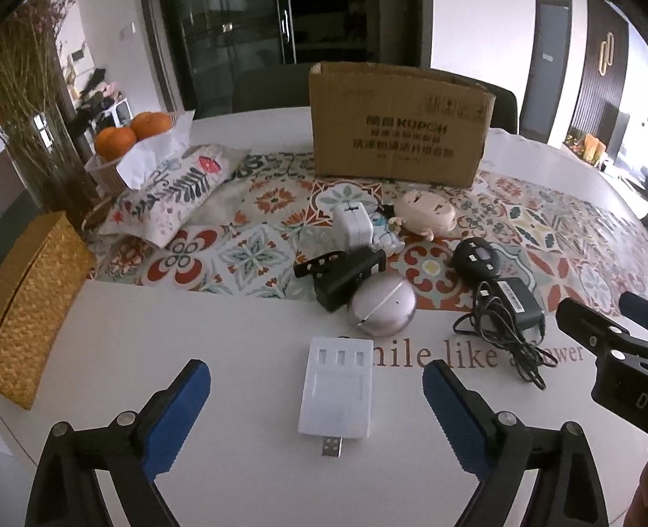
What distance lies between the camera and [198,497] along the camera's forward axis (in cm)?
13.0

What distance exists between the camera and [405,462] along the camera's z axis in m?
0.149

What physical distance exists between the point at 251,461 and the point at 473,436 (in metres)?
0.163

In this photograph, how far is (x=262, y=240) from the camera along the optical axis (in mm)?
299

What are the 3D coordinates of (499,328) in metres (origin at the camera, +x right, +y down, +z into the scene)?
(0.152, 0.052, 0.195)

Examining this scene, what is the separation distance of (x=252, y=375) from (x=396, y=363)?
0.380ft

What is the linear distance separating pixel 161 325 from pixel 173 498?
16.5 cm

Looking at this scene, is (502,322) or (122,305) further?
(122,305)

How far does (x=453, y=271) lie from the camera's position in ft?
0.854

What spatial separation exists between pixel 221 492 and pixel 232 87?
1859 millimetres

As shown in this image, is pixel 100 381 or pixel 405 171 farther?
pixel 405 171

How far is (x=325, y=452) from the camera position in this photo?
149 millimetres

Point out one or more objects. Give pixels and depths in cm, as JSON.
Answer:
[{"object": "silver round case", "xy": [382, 308], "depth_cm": 20.3}, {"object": "table", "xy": [239, 473], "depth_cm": 14.7}]

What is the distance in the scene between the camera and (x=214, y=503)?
128mm

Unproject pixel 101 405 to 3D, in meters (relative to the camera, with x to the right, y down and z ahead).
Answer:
(-0.216, 0.131, 0.171)

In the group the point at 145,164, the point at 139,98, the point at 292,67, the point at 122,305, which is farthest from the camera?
the point at 139,98

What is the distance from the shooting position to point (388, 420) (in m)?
0.172

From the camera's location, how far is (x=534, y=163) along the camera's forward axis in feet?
1.509
